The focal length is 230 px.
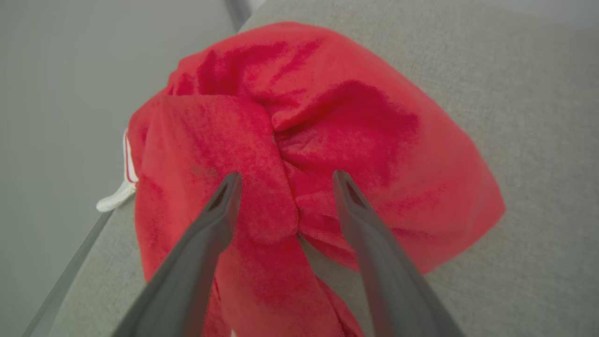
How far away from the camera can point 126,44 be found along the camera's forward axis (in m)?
0.38

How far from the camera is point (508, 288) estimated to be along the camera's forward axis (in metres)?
0.14

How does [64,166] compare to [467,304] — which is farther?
[64,166]

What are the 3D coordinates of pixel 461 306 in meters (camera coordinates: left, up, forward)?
(-0.100, -0.089, 0.136)

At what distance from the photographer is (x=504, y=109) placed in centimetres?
19.1

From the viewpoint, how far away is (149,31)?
40.7 cm

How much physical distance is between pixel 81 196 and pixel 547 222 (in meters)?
0.63

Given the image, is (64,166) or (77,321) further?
(64,166)

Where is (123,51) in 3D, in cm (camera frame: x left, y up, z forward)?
(30.1, 19.0, 38.3)

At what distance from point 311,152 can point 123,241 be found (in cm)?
18.1

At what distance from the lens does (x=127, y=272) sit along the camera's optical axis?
18.2 cm

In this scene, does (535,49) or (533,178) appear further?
(535,49)

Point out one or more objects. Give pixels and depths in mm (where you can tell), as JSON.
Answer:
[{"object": "crumpled red jersey", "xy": [327, 117]}, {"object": "wall", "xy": [47, 93], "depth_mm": 314}]

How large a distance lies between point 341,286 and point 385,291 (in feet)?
0.34

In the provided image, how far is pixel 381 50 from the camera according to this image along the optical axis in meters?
0.24

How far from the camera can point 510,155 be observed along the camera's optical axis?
17.1 cm

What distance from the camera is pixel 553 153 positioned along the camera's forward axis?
0.553 ft

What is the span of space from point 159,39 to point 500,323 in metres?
0.59
